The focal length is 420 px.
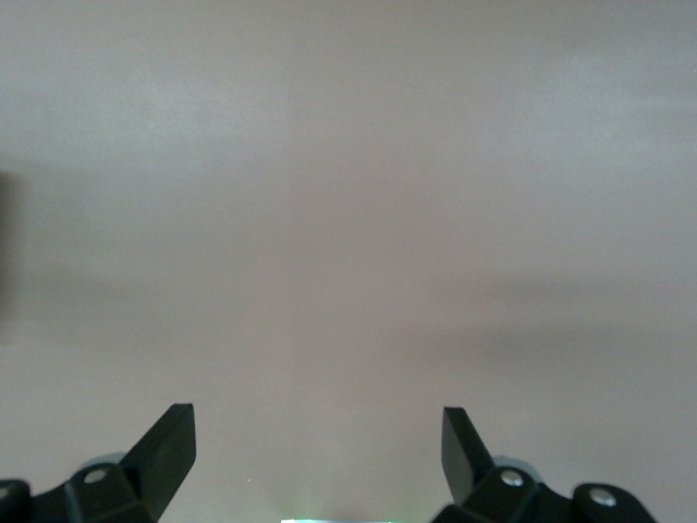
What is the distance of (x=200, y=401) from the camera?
0.616 m

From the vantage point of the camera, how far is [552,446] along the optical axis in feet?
2.019

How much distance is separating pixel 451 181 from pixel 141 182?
1.364ft

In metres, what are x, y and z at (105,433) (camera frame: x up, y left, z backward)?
(-0.256, 0.370, -0.628)

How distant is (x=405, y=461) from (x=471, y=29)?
0.600 meters

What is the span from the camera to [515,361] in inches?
23.49

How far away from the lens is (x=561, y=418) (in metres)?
0.608

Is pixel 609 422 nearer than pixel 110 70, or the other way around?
pixel 110 70

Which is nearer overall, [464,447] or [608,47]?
[464,447]

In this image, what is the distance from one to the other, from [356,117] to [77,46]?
369mm

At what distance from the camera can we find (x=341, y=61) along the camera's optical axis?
1.752 feet

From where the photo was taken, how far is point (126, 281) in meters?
0.589

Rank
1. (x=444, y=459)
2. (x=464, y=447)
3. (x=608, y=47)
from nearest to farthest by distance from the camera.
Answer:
(x=464, y=447), (x=444, y=459), (x=608, y=47)

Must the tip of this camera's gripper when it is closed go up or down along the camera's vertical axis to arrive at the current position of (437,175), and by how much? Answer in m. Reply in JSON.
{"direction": "up", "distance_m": 0.175}

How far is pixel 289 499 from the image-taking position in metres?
0.640

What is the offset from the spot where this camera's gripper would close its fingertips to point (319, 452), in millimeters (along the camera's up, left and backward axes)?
(-223, 36, -462)

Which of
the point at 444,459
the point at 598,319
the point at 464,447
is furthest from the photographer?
the point at 598,319

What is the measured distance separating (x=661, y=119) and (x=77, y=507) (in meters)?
0.685

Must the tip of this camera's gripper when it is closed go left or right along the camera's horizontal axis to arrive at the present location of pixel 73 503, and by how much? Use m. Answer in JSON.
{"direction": "left", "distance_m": 0.054}

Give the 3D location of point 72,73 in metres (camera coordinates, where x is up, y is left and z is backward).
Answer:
(0.247, 0.362, -0.542)

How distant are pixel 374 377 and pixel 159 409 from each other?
32.1 cm

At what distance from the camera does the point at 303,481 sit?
634 millimetres

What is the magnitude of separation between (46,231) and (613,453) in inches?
34.39

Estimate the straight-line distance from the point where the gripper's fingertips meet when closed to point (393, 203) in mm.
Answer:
429

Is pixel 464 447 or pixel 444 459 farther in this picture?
pixel 444 459

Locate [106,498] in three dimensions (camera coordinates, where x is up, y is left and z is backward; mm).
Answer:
(-56, 58, -99)

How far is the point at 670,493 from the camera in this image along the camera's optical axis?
0.622 m
